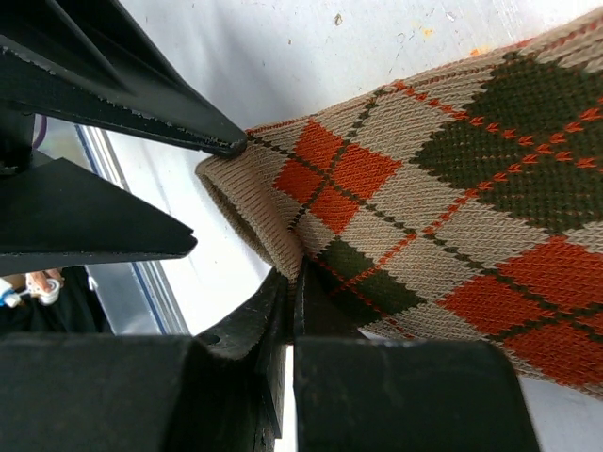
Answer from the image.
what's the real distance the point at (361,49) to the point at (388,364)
92 mm

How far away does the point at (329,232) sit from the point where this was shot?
123 mm

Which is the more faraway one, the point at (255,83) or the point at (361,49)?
the point at (255,83)

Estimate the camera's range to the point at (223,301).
247 mm

